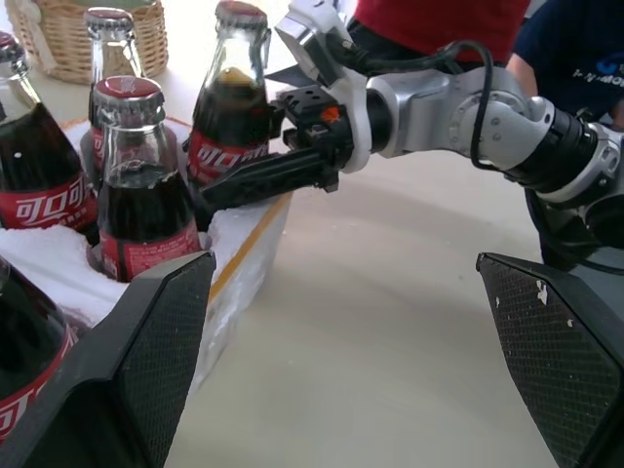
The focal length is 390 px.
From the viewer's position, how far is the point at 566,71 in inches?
37.12

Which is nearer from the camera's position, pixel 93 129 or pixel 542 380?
pixel 542 380

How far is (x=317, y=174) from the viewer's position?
247mm

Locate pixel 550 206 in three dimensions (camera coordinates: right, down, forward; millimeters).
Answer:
(197, -25, 315)

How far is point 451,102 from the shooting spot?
0.875 feet

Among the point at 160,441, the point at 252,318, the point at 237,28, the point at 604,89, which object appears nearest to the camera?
the point at 160,441

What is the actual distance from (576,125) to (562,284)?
25.6cm

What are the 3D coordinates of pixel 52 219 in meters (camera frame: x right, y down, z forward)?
(-0.145, -0.009, 0.213)

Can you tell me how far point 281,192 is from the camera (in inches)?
9.65

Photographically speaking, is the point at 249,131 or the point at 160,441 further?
the point at 249,131

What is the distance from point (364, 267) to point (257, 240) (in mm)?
144

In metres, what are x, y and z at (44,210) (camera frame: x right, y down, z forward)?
(-0.146, -0.014, 0.208)

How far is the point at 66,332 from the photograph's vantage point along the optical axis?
0.15 m

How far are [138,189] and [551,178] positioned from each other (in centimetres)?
27.8

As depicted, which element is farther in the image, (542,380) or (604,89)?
(604,89)

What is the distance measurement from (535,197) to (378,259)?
14.6cm

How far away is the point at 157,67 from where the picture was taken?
24.09 inches

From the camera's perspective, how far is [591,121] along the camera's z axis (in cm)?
29.0

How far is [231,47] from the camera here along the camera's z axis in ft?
0.69

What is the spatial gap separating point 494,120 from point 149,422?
27.1 centimetres

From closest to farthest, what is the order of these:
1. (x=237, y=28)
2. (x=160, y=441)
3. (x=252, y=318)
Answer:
(x=160, y=441), (x=237, y=28), (x=252, y=318)

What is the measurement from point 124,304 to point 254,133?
0.603 ft

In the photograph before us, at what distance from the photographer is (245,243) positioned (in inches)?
8.78
